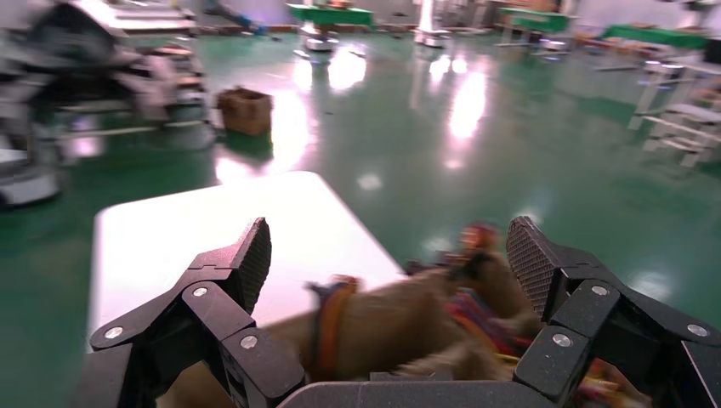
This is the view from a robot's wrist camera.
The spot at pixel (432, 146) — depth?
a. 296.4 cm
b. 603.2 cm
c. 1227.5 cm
a

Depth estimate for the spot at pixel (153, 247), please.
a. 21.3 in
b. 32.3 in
b

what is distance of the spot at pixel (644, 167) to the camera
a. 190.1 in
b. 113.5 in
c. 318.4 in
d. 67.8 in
b

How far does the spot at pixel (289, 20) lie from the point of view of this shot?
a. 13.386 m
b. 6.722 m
b

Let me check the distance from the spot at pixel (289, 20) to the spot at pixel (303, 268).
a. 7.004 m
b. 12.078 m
a

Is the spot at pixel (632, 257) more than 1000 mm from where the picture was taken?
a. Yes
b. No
a

